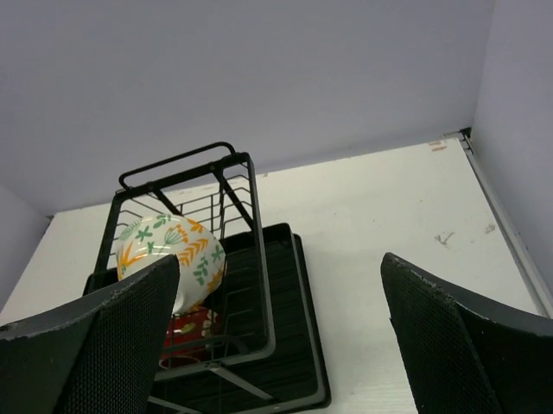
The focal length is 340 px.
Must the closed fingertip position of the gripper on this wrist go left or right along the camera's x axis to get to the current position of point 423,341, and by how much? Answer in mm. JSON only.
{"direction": "right", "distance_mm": 45}

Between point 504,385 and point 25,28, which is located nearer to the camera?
point 504,385

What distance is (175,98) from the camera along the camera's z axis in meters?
0.71

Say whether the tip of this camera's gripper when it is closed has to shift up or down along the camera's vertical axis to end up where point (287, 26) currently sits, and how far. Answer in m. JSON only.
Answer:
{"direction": "up", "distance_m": 0.347}

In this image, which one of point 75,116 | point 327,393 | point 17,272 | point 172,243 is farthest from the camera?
point 17,272

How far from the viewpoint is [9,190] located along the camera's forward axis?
92.4 cm

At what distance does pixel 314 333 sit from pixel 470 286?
0.26m

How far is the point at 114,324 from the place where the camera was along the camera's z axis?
0.295 ft

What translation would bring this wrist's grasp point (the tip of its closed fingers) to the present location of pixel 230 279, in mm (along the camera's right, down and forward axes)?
(-99, 109, 495)

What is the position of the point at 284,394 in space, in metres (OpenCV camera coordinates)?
(0.002, 0.266, 0.492)

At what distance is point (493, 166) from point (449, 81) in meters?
0.19

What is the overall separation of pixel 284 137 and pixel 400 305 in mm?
693

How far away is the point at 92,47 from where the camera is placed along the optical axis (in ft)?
2.06

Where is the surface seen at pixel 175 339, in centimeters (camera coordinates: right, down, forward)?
(-15.4, 18.2, 48.3)

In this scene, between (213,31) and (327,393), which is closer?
(327,393)

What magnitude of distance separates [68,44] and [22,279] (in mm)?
598

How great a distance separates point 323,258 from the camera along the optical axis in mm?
652

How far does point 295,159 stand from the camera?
2.733 ft

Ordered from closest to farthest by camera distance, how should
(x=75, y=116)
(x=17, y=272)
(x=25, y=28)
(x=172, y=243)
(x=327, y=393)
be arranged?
(x=172, y=243) → (x=327, y=393) → (x=25, y=28) → (x=75, y=116) → (x=17, y=272)

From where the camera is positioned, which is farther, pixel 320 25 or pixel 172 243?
pixel 320 25

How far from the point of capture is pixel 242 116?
0.74 m

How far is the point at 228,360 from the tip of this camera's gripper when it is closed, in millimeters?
190

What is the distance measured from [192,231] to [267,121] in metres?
0.47

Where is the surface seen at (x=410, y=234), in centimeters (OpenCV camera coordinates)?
(23.7, 4.1, 63.1)

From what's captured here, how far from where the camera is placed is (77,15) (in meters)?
0.58

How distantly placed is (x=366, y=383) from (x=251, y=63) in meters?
0.59

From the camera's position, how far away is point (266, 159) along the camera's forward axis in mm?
834
